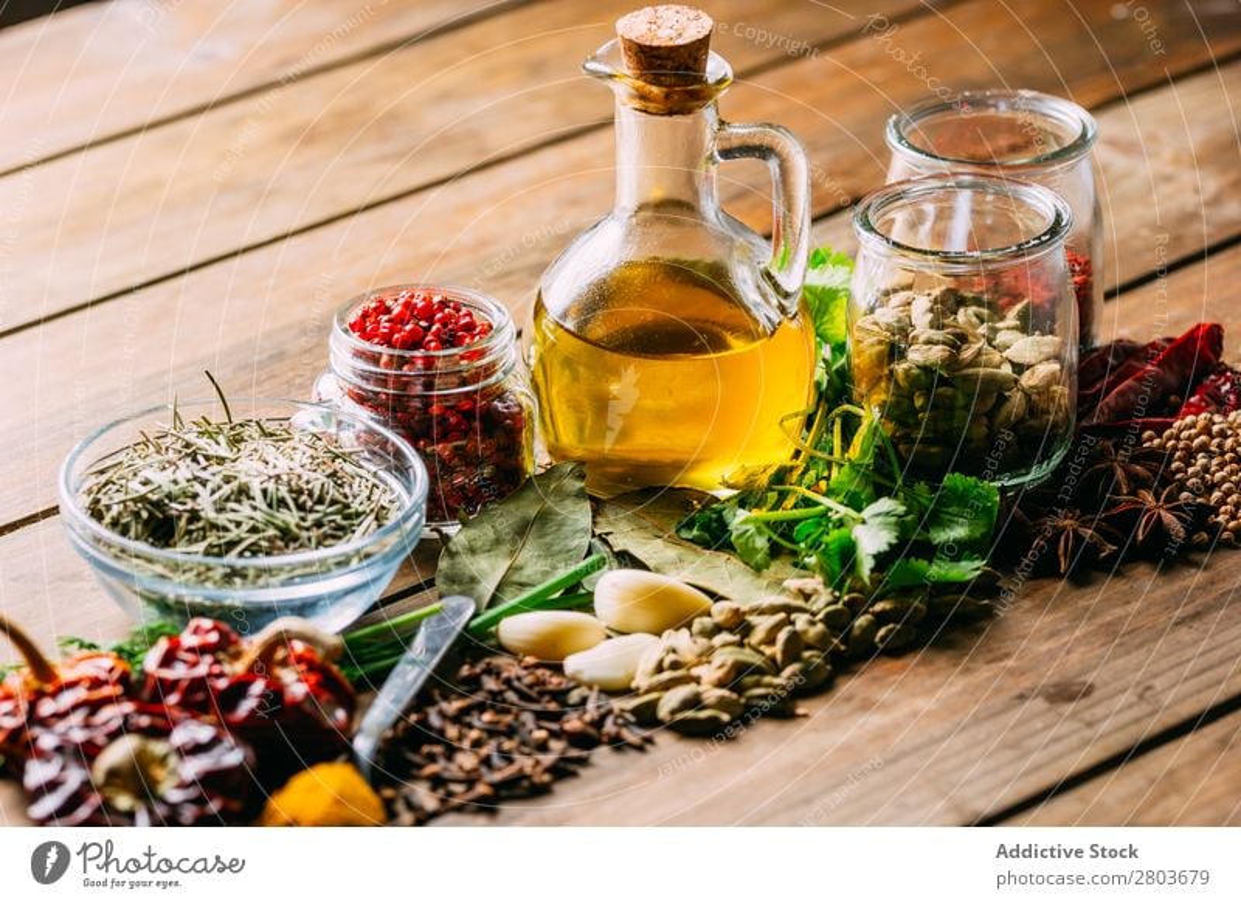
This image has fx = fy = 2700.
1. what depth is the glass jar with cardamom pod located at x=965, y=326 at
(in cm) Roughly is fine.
80 cm.
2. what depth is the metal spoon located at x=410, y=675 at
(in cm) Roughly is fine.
74 cm.
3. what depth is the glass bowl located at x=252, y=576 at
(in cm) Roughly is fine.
73 cm.
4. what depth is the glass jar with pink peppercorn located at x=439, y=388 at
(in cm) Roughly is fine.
79 cm.
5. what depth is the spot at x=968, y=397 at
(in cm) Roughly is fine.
79 cm.
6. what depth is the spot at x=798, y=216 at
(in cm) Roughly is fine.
80 cm.
